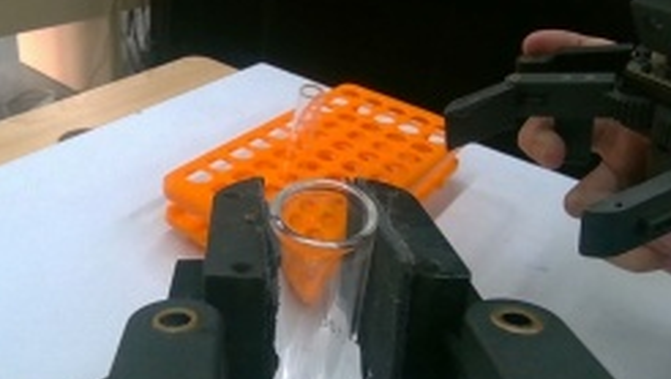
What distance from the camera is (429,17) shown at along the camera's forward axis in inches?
48.24

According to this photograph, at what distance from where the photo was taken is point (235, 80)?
0.647m

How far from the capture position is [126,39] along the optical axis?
1.753m

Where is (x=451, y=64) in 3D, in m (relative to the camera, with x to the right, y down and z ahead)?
(0.221, -0.244, 1.223)

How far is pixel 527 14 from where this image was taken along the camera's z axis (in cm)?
111.6

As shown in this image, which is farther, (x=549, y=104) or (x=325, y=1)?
(x=325, y=1)

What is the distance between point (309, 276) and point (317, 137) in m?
0.376

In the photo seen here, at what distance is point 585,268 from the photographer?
1.501 ft

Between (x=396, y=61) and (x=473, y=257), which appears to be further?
(x=396, y=61)

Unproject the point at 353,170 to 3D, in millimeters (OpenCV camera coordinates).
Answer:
(11, -13, 428)

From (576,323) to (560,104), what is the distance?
0.543ft

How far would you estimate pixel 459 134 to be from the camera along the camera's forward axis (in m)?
0.315

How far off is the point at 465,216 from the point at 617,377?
0.536 feet

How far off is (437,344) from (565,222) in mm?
459

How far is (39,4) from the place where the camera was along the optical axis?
1.625 m

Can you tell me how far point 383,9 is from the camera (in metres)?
1.280

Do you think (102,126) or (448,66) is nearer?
(102,126)
